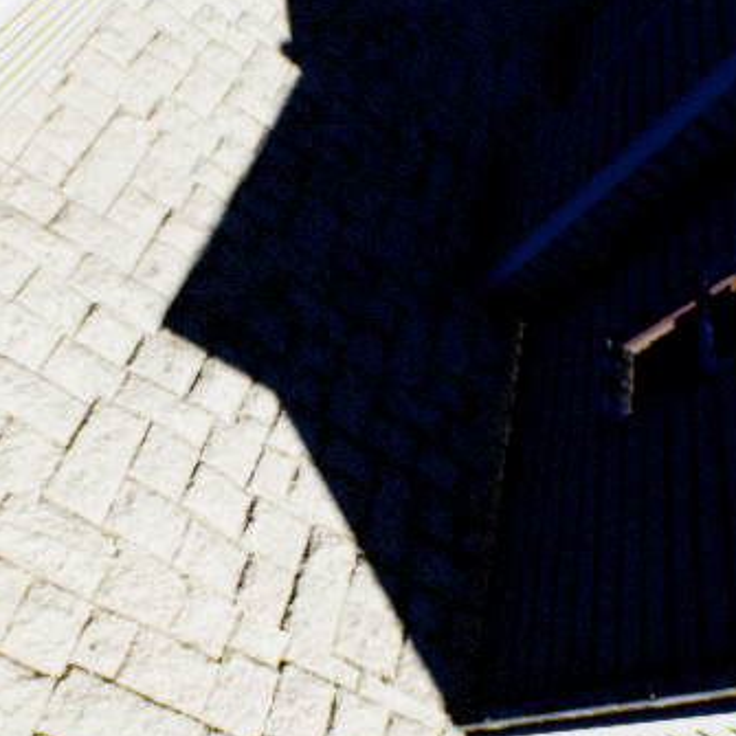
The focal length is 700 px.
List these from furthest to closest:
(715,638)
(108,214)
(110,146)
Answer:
(110,146), (108,214), (715,638)

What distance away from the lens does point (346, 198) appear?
6.86 metres

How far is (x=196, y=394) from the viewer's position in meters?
4.81

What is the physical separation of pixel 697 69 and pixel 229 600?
16.6ft

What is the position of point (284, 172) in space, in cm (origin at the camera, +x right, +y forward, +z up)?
(-81, 657, 174)

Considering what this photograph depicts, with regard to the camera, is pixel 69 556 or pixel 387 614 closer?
pixel 69 556

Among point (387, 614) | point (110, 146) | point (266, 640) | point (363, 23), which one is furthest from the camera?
point (363, 23)

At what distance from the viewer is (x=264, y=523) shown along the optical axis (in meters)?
4.58

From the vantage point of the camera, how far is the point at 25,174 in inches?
195

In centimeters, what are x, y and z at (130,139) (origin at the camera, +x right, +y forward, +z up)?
(-196, 572, 184)

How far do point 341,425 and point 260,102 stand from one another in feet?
11.2

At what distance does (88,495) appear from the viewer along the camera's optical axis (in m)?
3.99

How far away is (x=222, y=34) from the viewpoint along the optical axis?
7.13m

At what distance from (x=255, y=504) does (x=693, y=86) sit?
4.33 meters

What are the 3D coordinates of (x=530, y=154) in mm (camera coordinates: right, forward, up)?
(1588, 8046, 2153)

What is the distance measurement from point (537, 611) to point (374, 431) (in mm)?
1731

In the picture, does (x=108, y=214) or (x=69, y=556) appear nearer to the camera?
(x=69, y=556)

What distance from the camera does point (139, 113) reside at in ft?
19.5

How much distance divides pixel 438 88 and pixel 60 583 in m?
7.24

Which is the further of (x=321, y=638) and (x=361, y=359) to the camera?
(x=361, y=359)

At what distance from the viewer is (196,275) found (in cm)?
536

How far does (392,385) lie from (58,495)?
9.58ft

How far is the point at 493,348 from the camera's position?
6913 millimetres
